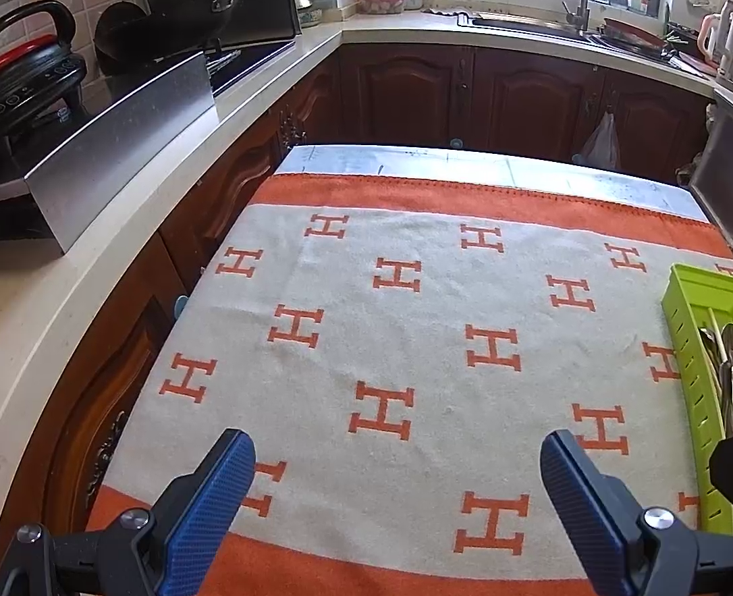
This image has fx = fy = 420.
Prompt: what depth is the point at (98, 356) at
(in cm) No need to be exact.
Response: ~35 centimeters

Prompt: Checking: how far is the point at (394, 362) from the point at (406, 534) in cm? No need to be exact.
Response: ~14 centimeters

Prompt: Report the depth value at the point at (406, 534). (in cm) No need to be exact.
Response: ~24 centimeters

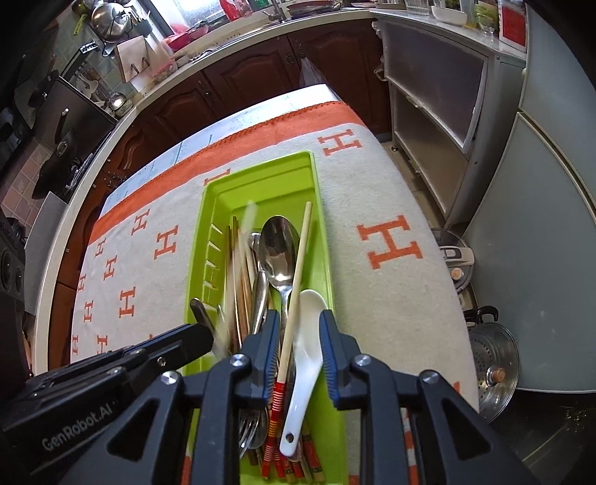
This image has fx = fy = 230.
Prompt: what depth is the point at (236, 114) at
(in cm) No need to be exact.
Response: ~39 centimeters

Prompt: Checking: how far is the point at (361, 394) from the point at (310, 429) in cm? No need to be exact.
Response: ~12 centimeters

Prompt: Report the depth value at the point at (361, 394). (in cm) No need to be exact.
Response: ~6 centimeters

